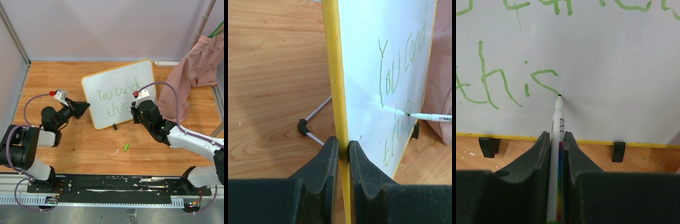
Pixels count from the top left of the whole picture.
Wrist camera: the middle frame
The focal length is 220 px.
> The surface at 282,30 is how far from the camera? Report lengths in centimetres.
43.0 cm
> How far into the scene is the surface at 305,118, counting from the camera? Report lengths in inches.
12.8 in
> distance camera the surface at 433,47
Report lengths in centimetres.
45.1 cm
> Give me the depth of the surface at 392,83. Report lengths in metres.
0.207 m
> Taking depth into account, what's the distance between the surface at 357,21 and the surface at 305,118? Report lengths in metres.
0.219 m
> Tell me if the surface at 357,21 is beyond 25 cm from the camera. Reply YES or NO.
NO
